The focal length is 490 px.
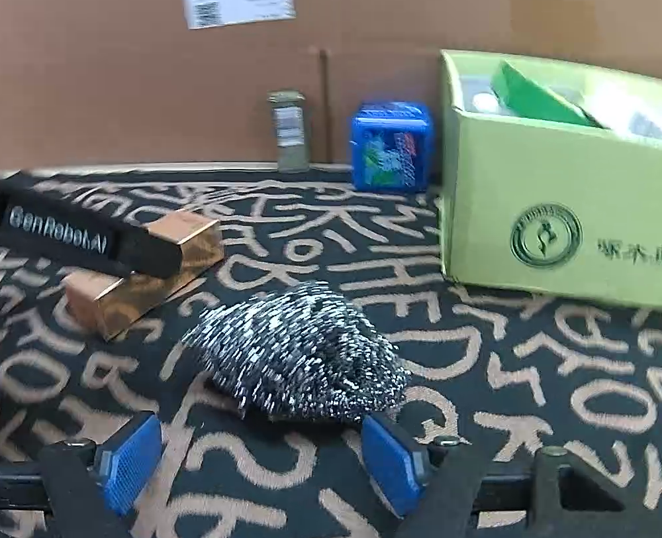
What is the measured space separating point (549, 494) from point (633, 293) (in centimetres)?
19.0

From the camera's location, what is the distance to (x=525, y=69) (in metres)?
0.31

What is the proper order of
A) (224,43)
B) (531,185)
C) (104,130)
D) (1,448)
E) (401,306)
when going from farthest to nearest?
1. (104,130)
2. (224,43)
3. (401,306)
4. (531,185)
5. (1,448)

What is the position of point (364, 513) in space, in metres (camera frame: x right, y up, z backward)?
(0.012, -0.075, -0.140)

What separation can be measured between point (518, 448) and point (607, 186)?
11.9 centimetres

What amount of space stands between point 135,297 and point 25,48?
319 millimetres

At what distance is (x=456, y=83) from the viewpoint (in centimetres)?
23.1

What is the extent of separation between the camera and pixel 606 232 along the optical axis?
0.674ft

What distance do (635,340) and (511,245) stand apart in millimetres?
79

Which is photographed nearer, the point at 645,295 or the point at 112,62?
the point at 645,295

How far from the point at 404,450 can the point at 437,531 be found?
37mm

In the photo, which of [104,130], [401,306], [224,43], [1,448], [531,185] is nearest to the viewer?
[1,448]

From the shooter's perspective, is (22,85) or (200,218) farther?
(22,85)

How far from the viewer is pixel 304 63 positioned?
349 mm

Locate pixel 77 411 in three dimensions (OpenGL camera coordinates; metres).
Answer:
(-0.099, -0.056, -0.171)

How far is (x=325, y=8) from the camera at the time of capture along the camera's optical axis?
1.061 ft

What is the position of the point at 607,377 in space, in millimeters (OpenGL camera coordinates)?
(121, -43, -185)

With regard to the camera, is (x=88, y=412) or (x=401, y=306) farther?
(x=401, y=306)

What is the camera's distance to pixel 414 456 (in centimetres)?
9.6

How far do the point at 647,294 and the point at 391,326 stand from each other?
0.14 metres

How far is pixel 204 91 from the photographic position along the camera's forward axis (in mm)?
369

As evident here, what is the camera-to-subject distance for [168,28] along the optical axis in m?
0.34

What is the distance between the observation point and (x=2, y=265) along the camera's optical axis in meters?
0.26
